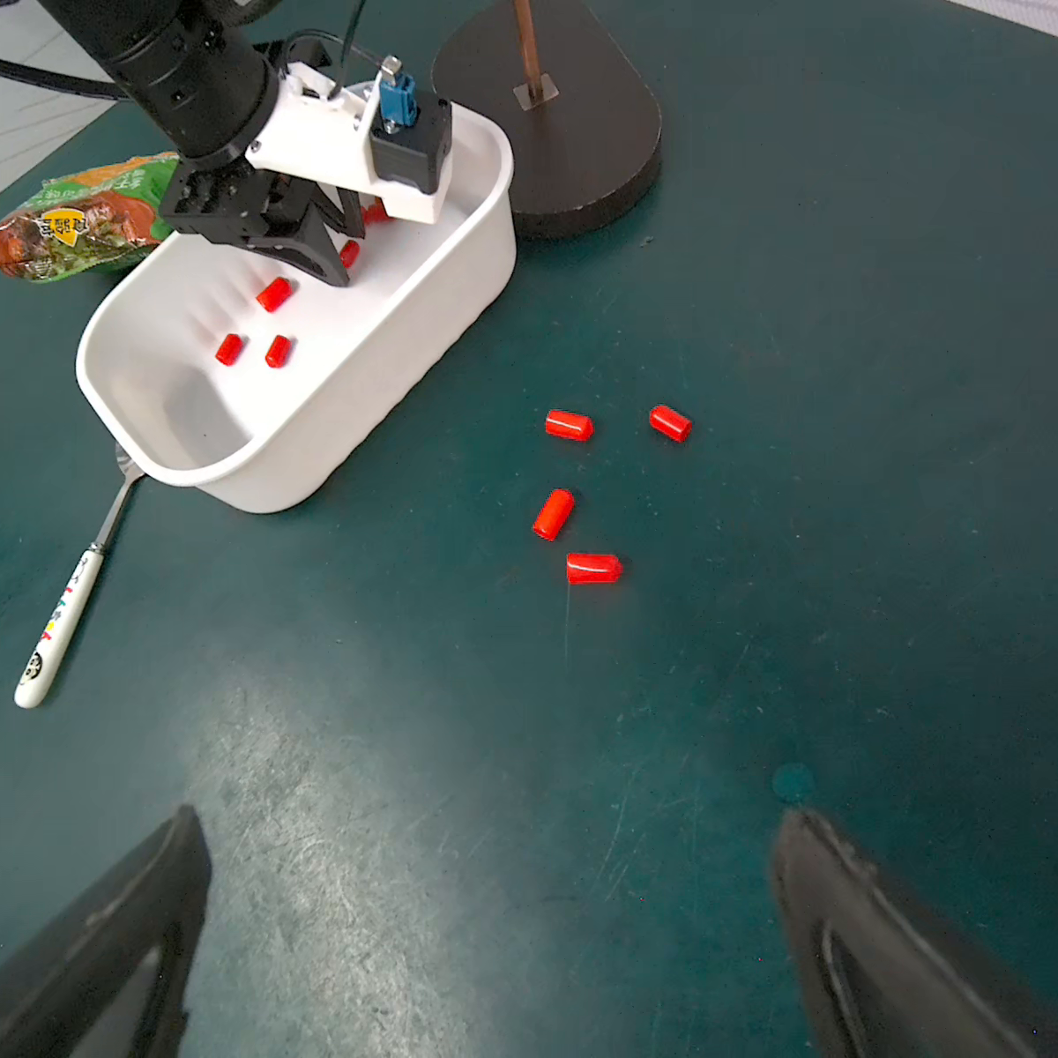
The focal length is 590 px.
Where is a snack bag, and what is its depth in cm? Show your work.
Position in the image: (87, 222)
Edges: (79, 173), (97, 267)
Size in pixels = √((97 − 79)² + (267 − 173)²) = 96 px
Real size ≈ 6.8 cm
Distance from the camera = focal length × real size ÷ size in pixels = 590 × 6.8 ÷ 96 = 41.8 cm
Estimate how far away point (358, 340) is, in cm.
28.0
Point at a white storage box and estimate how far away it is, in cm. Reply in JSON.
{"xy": [410, 299], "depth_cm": 28.9}
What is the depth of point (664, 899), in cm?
22.5
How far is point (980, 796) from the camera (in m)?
0.216
